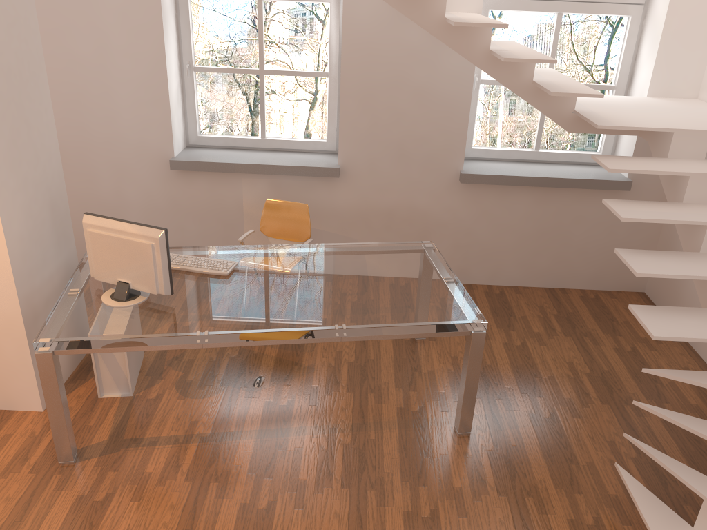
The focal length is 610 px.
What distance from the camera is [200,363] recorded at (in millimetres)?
4059

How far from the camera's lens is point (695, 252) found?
3255mm

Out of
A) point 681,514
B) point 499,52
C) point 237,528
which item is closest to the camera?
point 237,528

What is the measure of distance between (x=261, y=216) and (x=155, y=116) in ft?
3.67

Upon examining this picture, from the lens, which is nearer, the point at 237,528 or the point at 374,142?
the point at 237,528

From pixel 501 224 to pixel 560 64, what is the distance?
2.50 meters

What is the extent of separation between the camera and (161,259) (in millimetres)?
3131

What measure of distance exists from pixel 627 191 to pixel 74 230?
14.9 ft

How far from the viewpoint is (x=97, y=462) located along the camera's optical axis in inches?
126

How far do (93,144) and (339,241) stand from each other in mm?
2101

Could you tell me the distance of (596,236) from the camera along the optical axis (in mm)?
5065

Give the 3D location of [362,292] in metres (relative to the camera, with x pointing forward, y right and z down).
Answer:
(3.46, 0.05, 0.15)

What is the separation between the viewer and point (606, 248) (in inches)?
201

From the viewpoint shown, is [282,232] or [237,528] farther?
[282,232]

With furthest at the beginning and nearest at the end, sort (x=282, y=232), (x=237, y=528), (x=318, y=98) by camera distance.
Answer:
(x=318, y=98), (x=282, y=232), (x=237, y=528)

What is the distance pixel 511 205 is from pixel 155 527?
3503 millimetres

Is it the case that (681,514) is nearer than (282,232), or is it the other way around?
(681,514)

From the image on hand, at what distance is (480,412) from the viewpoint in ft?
12.2

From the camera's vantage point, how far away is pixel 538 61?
3.43 metres

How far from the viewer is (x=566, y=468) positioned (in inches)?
130

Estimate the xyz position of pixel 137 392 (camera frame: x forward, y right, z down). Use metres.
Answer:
(3.76, -1.32, 0.78)

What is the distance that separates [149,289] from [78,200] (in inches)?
89.7

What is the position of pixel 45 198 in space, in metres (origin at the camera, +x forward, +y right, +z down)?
(3.47, -1.75, -0.38)
